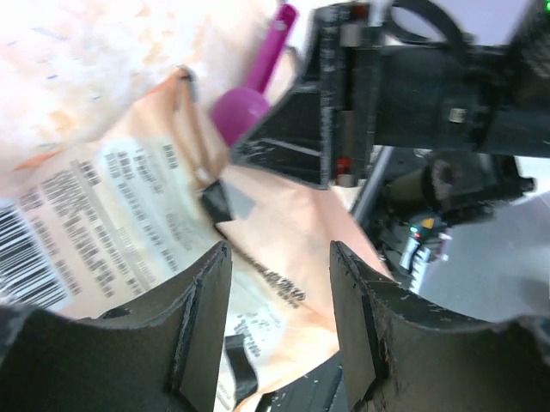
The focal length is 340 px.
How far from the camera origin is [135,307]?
77 mm

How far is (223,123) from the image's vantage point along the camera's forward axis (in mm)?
300

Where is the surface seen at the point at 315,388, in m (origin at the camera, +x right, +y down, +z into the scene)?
(0.036, 0.179, 0.328)

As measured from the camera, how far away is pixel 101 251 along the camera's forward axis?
0.615 feet

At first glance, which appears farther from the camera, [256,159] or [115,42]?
[115,42]

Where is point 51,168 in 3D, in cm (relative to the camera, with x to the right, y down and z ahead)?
(-13.2, -2.2, 19.2)

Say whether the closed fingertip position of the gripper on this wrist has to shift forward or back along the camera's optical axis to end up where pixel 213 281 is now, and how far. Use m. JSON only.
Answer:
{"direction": "back", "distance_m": 0.040}

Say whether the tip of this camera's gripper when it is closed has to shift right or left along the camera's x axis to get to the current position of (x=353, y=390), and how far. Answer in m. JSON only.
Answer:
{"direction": "right", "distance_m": 0.022}

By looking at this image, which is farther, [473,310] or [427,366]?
[473,310]

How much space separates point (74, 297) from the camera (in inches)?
7.14

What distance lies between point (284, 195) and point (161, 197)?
93 mm

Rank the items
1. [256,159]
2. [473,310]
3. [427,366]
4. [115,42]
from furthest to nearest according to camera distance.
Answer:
[473,310]
[115,42]
[256,159]
[427,366]

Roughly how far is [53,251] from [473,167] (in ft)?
1.092

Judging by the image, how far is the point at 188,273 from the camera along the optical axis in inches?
4.15

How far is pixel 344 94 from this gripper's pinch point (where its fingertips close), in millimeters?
89

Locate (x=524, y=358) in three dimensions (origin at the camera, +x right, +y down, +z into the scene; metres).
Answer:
(0.026, 0.016, 0.035)

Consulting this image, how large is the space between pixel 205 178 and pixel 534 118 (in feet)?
0.687

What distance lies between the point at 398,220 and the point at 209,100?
0.262 metres

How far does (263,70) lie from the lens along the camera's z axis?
34.7 centimetres

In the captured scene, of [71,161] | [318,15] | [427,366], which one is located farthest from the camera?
[71,161]

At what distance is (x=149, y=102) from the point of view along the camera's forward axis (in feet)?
0.774

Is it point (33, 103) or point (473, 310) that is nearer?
point (33, 103)

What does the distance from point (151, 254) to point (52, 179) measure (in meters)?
0.069

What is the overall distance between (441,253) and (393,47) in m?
0.356

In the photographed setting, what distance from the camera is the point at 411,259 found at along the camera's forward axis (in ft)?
1.399

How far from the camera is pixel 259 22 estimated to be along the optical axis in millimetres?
391

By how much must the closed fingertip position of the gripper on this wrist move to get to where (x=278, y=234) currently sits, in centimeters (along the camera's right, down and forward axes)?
(-0.1, 0.3, 11.8)
